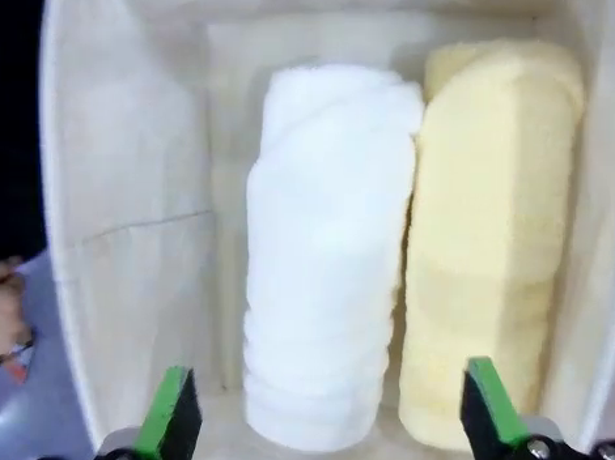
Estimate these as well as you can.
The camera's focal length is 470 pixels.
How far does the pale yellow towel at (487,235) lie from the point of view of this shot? around 19.8 cm
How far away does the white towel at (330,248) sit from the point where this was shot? around 21.5 cm
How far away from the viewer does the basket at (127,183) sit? around 22.3 cm
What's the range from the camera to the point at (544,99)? around 17.6 cm
